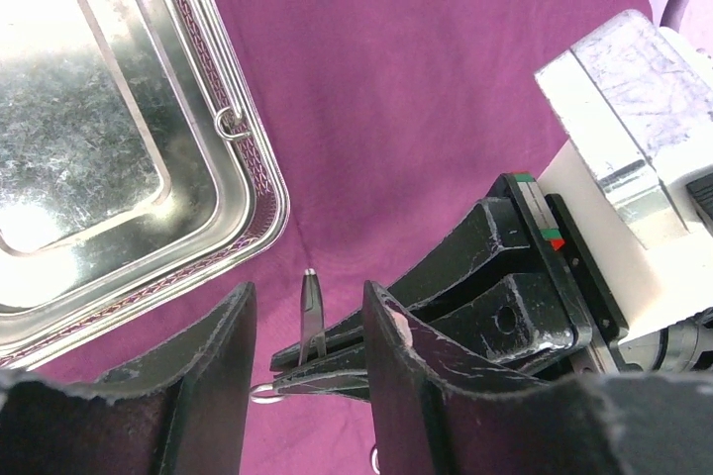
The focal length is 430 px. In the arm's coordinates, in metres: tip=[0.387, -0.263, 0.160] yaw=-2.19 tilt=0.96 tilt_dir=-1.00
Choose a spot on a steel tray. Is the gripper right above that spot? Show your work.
Steel tray: pixel (86, 190)
Going straight down, the gripper lands at: (236, 272)
Offset right in the image: about -0.068 m
Offset up in the image: about 0.044 m
Image right, in the arm's axes = (cos(yaw), sin(yaw)) = (cos(-2.19), sin(-2.19)) = (-0.580, -0.814)
Image up, in the arm's axes = (-sin(yaw), cos(yaw)) = (0.814, -0.580)
Move = offset right * image right + offset up * image up = -0.068 * (-0.580, -0.814) + 0.044 * (0.814, -0.580) = (0.075, 0.030) m
New position = tip + move = (0.387, -0.263) + (0.075, 0.030) = (0.462, -0.233) m
Distance to move = sqrt(0.075^2 + 0.030^2) = 0.081 m
Lined up (within 0.02 m)? 0.081 >= 0.02, so no
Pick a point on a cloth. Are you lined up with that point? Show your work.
Cloth: pixel (404, 109)
Going straight down, the gripper lands at: (236, 272)
Offset right in the image: about 0.159 m
Offset up in the image: about 0.117 m
Image right, in the arm's axes = (cos(yaw), sin(yaw)) = (cos(-2.19), sin(-2.19)) = (-0.580, -0.814)
Image up, in the arm's axes = (-sin(yaw), cos(yaw)) = (0.814, -0.580)
Move = offset right * image right + offset up * image up = 0.159 * (-0.580, -0.814) + 0.117 * (0.814, -0.580) = (0.003, -0.197) m
New position = tip + move = (0.387, -0.263) + (0.003, -0.197) = (0.390, -0.460) m
Distance to move = sqrt(0.003^2 + (-0.197)^2) = 0.197 m
Lined up (within 0.02 m)? 0.197 >= 0.02, so no
